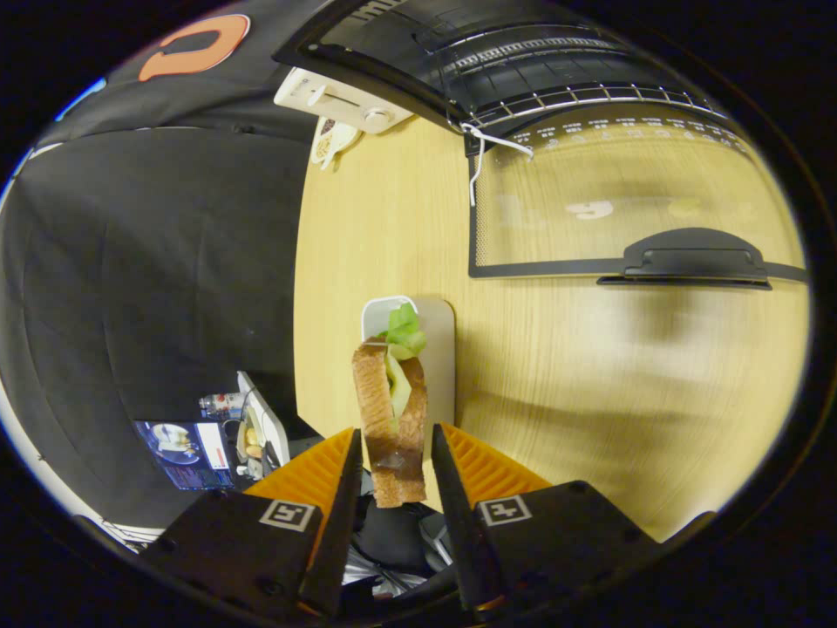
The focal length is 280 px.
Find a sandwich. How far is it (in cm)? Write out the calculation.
Position in the image: (385, 421)
Edges: (359, 406), (426, 405)
Size in pixels = sqrt((426 - 359)^2 + (406 - 405)^2) = 67 px
Actual size: about 3.1 cm
Depth = focal length * actual size / size in pixels = 280 * 3.1 / 67 = 13.0 cm
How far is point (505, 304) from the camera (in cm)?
20.0
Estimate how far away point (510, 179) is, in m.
0.188
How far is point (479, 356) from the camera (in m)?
0.216
